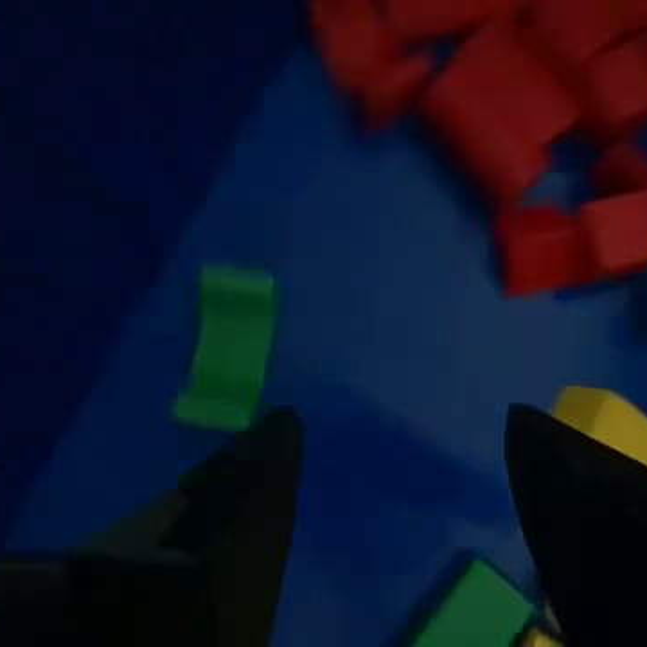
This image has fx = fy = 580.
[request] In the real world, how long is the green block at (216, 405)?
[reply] Best guess, 6.8 cm.
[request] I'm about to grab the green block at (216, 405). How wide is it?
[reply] Probably around 3.2 cm.
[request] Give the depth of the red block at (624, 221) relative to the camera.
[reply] I'd estimate 24.5 cm.
